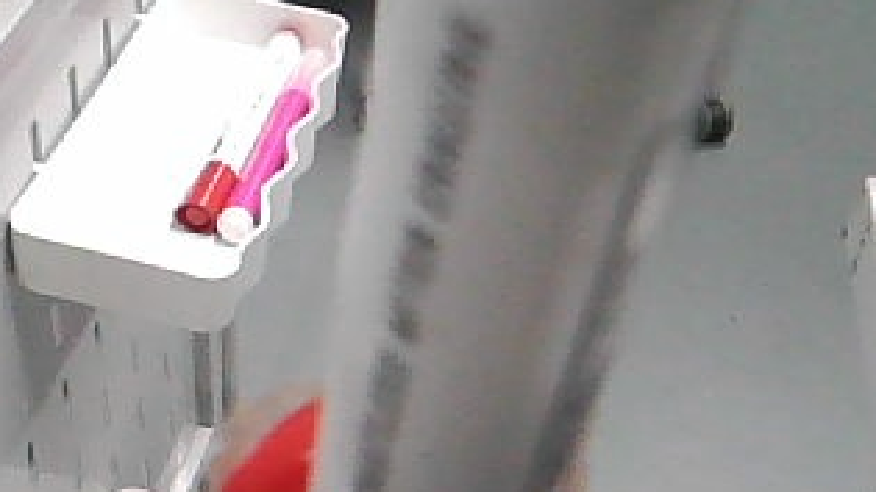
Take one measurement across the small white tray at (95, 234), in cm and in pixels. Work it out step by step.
True size ≈ 9.1 cm
Edge pixels: (86, 108), (291, 201)
Size in pixels = √((291 - 86)² + (201 - 108)²) = 225 px
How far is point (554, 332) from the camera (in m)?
0.063
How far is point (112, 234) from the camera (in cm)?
49.5
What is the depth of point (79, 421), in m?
0.616
